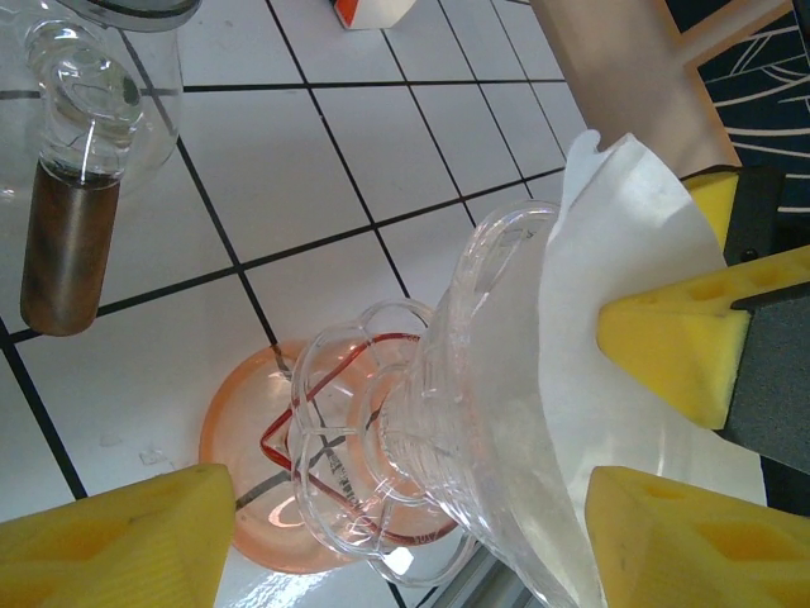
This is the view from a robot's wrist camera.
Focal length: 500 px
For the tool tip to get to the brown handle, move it 4 inches left, 1 inch up and 3 inches forward.
